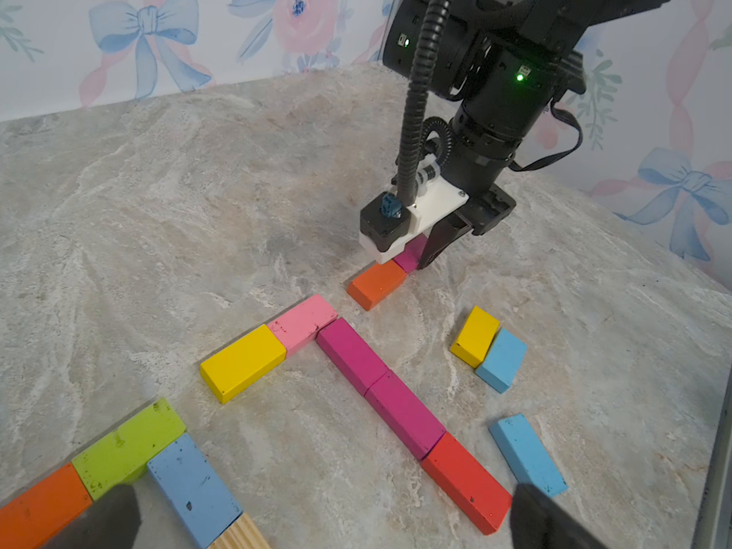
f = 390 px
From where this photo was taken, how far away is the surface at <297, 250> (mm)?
403
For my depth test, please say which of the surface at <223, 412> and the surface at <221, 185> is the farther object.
surface at <221, 185>
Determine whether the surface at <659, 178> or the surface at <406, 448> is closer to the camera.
surface at <406, 448>
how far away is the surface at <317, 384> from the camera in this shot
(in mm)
315
